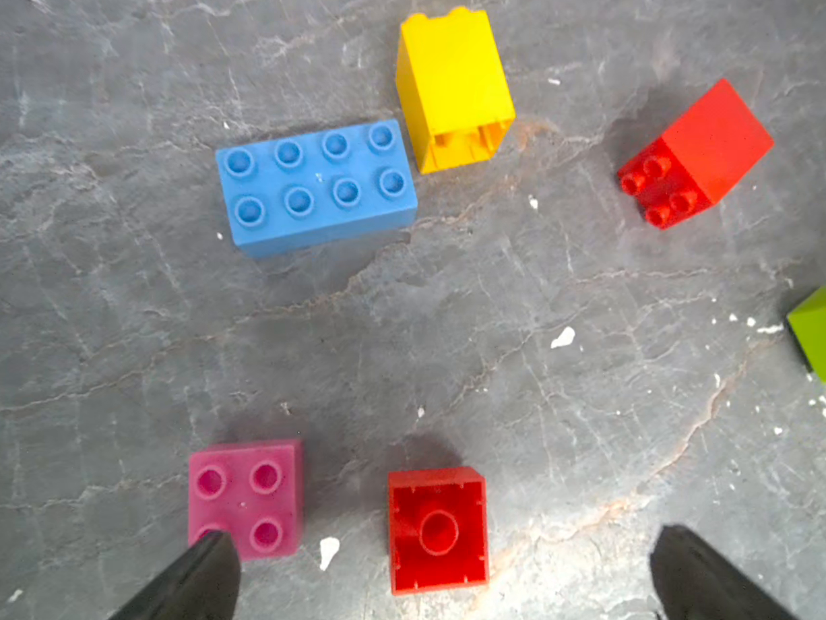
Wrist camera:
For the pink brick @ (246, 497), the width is three centimetres.
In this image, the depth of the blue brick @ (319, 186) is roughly sixteen centimetres.
